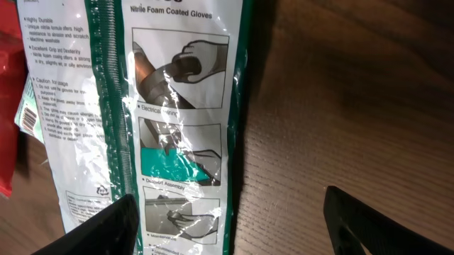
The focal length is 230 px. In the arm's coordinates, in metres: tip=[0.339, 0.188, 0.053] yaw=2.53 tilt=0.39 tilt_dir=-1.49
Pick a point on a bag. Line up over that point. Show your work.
Bag: pixel (137, 62)
Spot straight below the gripper: (249, 165)
Offset right in the image ≈ -0.053 m
Offset up in the image ≈ 0.064 m
Image right, in the arm's axes = (cos(yaw), sin(yaw)) = (cos(2.53), sin(2.53)) = (-0.819, 0.574)
Image up, in the arm's axes = (-sin(yaw), cos(yaw)) = (-0.574, -0.819)
Move = offset right × image right + offset up × image up = -0.053 × (-0.819, 0.574) + 0.064 × (-0.574, -0.819) = (0.007, -0.083) m
New position = tip + move = (0.339, 0.188) + (0.007, -0.083) = (0.346, 0.105) m
Length of the move = √(0.007² + (-0.083)²) = 0.083 m
Already lined up (within 0.02 m)? 0.083 ≥ 0.02, so no
